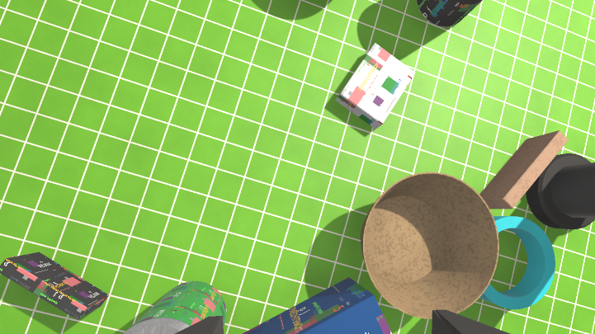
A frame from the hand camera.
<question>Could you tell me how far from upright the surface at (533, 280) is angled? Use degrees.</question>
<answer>0°</answer>
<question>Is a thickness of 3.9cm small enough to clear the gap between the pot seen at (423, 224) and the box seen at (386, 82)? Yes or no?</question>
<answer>yes</answer>
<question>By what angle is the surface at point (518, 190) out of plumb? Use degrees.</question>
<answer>89°</answer>
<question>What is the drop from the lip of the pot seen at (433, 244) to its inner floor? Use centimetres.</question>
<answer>6.1cm</answer>
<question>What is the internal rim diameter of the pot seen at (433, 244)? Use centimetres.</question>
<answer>13.2cm</answer>
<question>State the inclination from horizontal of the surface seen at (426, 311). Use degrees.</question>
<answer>76°</answer>
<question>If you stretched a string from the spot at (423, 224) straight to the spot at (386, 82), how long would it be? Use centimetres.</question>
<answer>16.2cm</answer>
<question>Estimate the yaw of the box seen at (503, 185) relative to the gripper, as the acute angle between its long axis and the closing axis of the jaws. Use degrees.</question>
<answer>45°</answer>
